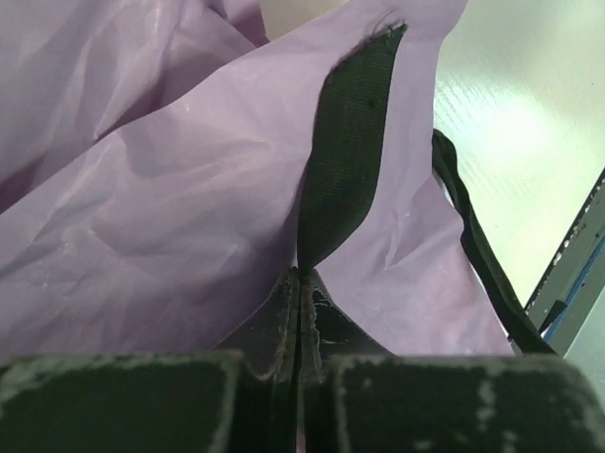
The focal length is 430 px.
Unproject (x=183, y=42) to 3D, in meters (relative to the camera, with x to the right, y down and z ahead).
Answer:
(-0.034, -0.053, 0.123)

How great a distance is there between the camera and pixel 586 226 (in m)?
0.354

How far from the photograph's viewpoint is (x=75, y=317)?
120 millimetres

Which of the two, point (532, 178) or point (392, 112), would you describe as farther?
point (532, 178)

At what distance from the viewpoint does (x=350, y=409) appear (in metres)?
0.031

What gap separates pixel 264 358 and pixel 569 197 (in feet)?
1.081

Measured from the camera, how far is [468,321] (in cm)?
22.6

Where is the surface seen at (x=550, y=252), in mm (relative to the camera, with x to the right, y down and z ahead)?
(196, 21, 334)

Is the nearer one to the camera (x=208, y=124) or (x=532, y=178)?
(x=208, y=124)

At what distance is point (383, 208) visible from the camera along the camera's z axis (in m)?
0.178

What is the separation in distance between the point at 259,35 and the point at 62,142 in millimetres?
69

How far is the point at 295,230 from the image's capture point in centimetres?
14.8

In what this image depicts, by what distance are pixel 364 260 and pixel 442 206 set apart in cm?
5.2

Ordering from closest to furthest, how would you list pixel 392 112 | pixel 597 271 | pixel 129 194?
1. pixel 129 194
2. pixel 392 112
3. pixel 597 271

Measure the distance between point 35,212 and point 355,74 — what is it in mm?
102

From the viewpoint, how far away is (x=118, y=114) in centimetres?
11.8

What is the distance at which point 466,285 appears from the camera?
0.721 ft

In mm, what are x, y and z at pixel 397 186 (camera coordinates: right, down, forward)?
(40, -17, 180)

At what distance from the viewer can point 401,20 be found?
0.491 feet

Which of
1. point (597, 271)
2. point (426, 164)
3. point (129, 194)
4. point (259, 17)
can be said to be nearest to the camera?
point (129, 194)

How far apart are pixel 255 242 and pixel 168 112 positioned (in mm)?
49

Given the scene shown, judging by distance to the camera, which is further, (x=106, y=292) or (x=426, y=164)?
(x=426, y=164)

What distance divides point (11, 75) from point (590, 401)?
0.429ft
